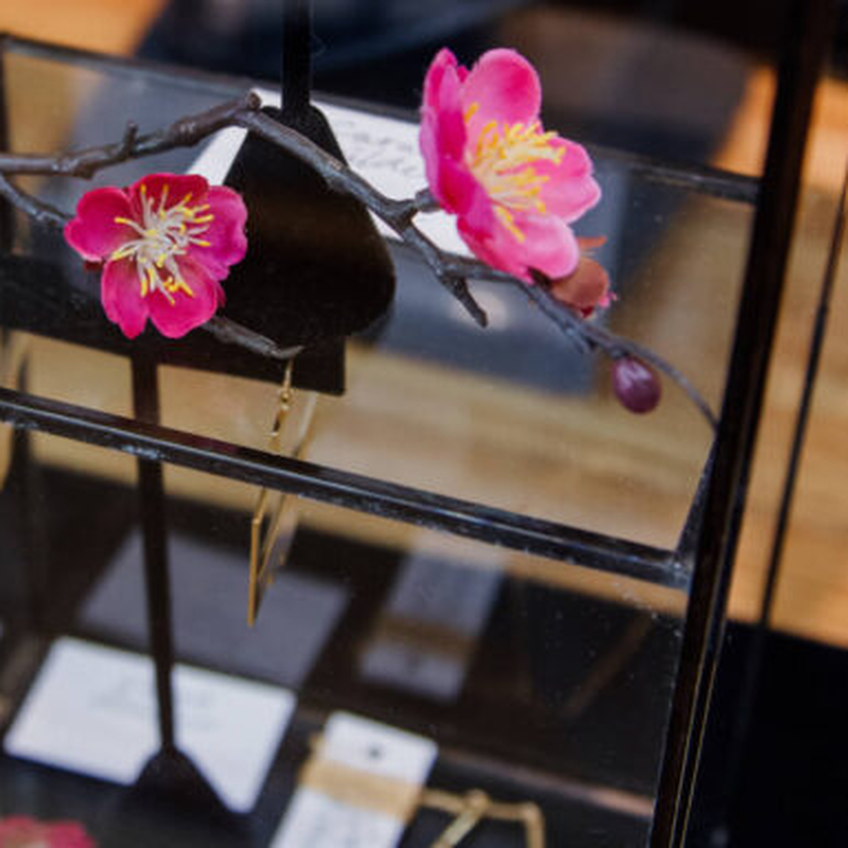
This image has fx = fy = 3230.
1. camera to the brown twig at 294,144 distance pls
50.2 centimetres.
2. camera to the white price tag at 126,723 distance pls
65.0 centimetres.
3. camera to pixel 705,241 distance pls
53.4 centimetres.
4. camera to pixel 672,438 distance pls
49.6 centimetres.
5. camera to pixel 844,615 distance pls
68.2 centimetres.
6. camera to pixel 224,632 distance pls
66.1 centimetres.
